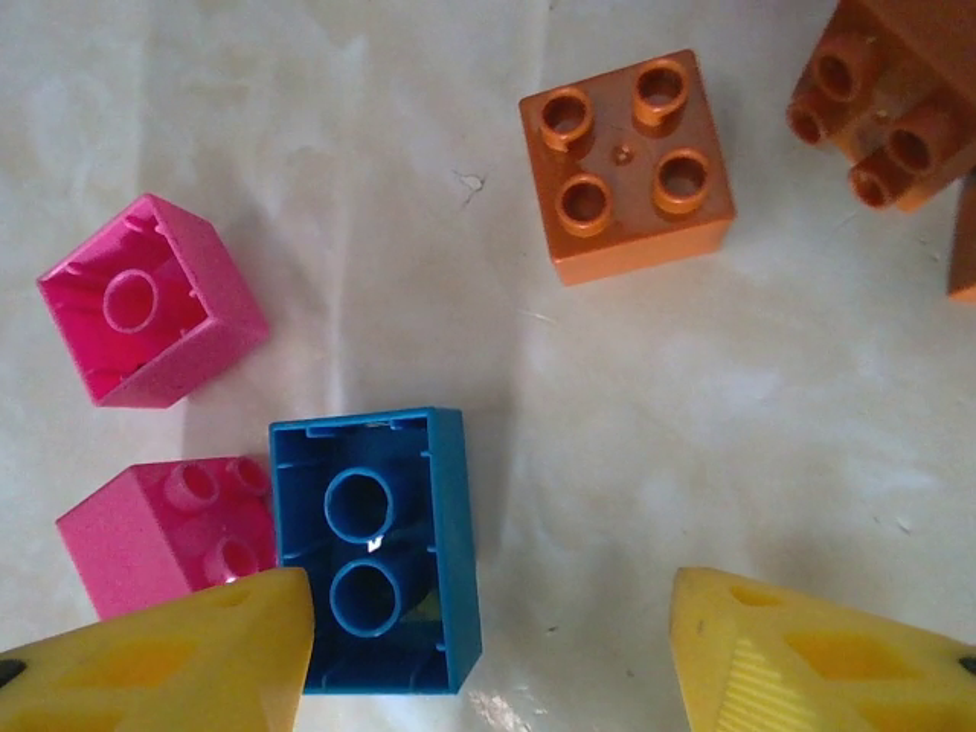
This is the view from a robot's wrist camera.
**Question:** Suppose the camera were aimed squarely at the orange studded plastic brick at column 626, row 153. Which way, right or left, should it pan to center the small blue plastic brick at column 371, row 487?
**Answer:** Left

**Question:** If the wrist camera were rolled a full turn about its viewing axis before the shot, which side of the orange studded plastic brick at column 626, row 153 would the small blue plastic brick at column 371, row 487 appear on, left or right?
**Answer:** Left

**Question:** If the photo is trimmed a little at a time from the bottom, which of the small blue plastic brick at column 371, row 487 or the orange studded plastic brick at column 626, row 153 gets cut off first?
**Answer:** The small blue plastic brick

